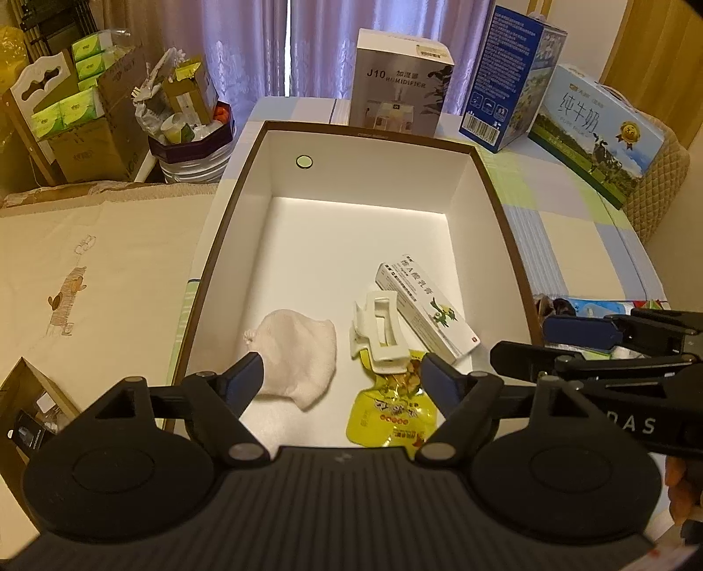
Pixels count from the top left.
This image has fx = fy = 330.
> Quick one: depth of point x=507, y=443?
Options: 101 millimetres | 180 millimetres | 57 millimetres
57 millimetres
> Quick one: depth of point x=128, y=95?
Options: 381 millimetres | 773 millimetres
773 millimetres
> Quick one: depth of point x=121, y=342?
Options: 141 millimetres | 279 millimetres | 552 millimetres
552 millimetres
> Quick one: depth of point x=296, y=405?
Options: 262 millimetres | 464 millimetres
262 millimetres
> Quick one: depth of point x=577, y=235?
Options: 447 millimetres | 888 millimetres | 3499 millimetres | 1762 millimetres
447 millimetres
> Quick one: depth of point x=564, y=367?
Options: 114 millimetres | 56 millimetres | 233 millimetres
114 millimetres
